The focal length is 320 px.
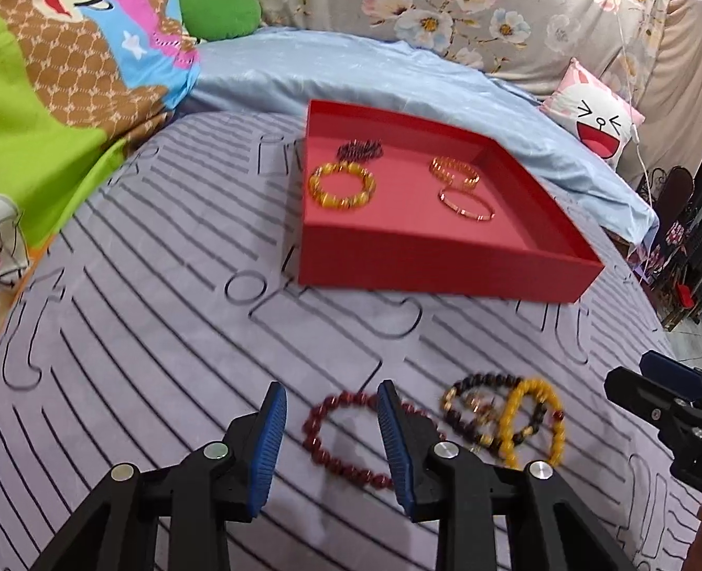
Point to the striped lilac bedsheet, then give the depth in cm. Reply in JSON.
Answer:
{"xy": [147, 332], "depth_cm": 15.0}

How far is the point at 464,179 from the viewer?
1.126 ft

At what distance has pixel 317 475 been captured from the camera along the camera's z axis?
12.5 cm

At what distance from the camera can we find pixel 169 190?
23.6 centimetres

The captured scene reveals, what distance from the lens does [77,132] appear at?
0.725 ft

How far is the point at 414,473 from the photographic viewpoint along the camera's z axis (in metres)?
0.070

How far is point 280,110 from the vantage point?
0.450m

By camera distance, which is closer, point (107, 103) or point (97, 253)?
point (97, 253)

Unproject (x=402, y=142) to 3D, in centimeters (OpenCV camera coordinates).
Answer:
(6.3, -17.1, 35.7)

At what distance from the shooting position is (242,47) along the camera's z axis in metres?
0.611

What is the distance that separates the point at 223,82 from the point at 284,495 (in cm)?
53.3

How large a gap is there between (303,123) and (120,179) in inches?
9.26

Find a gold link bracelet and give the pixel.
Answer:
(456,172)

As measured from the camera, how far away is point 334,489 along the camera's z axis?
122mm

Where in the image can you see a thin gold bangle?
(467, 204)

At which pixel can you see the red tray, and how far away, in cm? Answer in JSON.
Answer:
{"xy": [435, 272], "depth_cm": 19.0}

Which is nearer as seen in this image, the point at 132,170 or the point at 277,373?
the point at 277,373

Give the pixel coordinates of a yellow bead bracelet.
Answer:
(535, 421)

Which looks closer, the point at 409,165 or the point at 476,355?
the point at 476,355

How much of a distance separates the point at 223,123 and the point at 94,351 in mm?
321

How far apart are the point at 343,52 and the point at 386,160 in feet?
2.088

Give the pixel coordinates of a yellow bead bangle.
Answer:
(342,186)

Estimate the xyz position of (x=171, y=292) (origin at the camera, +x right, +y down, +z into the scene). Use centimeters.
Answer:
(-10.7, 0.3, 17.1)
